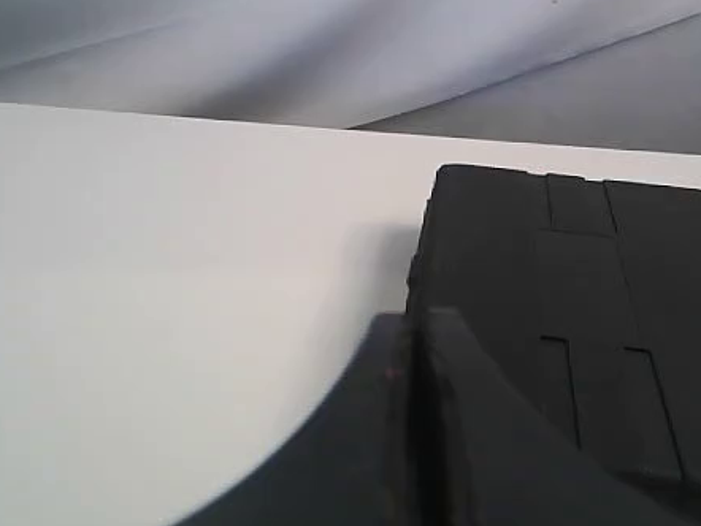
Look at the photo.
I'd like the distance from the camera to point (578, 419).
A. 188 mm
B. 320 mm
B.
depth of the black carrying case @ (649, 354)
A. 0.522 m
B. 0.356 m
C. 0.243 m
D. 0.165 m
B.
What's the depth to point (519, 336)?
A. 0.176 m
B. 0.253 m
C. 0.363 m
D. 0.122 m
C.
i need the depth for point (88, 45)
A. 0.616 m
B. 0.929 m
B.
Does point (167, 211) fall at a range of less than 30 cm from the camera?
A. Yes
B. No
B.
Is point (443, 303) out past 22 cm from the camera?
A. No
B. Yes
B.
